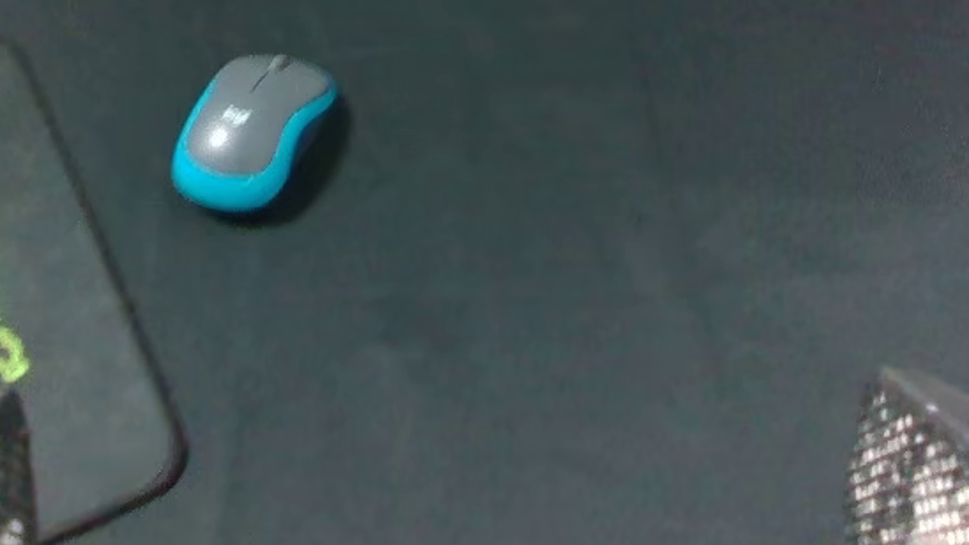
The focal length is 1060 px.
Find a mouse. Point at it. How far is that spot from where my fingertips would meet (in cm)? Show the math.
Where the fingertips would meet: pixel (440, 457), depth: about 12.0 cm
Mouse: pixel (255, 117), depth: about 49.1 cm
Forward = object depth - fingertip depth = 49.1 - 12.0 = 37.1 cm
Right of the fingertips: about -7.1 cm
Down from the fingertips: about -6.1 cm
Straight-line distance = sqrt(forward^2 + right^2 + down^2) = sqrt(37.1^2 + (-7.1)^2 + (-6.1)^2) = 38.3 cm
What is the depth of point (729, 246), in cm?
49.7
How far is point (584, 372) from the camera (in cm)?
45.4
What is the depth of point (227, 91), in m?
0.50
